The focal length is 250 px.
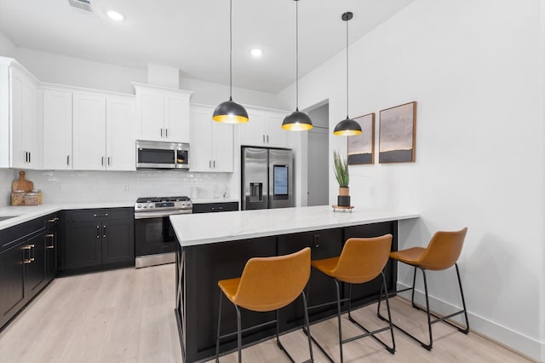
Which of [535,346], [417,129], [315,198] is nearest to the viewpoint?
[535,346]

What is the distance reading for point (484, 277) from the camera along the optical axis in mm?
2109

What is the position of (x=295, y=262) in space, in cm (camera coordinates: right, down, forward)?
(13, 48, 144)

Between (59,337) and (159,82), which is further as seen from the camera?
(159,82)

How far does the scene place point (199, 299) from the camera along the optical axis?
1790 millimetres

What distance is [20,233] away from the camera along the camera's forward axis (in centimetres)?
238

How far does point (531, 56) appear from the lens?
1832 millimetres

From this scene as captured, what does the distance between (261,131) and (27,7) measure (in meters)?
3.34

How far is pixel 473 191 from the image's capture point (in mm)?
2170

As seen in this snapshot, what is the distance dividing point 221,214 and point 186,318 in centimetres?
101

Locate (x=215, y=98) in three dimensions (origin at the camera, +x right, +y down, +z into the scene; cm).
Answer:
(-112, -164, 485)

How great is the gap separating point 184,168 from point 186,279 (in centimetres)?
276

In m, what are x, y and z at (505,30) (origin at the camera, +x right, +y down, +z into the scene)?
(1.87, -1.22, 1.97)

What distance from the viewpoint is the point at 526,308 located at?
1.86m

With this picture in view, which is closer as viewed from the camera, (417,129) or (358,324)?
(358,324)

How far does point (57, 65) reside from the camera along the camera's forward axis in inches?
147

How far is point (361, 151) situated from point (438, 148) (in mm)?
957

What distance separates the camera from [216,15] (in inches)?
112

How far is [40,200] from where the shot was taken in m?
3.54

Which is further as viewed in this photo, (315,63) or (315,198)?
(315,198)

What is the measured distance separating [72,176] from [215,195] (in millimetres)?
2251

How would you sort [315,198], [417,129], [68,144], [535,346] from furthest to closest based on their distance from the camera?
[315,198], [68,144], [417,129], [535,346]

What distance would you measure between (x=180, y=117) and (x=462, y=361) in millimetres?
4416
